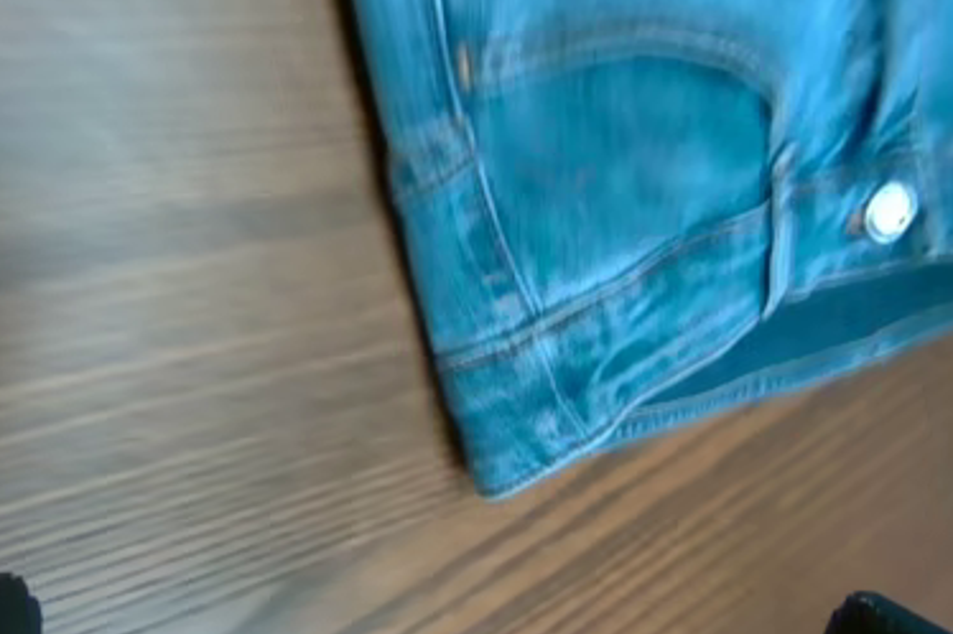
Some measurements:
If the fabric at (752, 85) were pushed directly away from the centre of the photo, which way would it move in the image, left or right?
right
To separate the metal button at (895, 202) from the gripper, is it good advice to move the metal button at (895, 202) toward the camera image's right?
yes
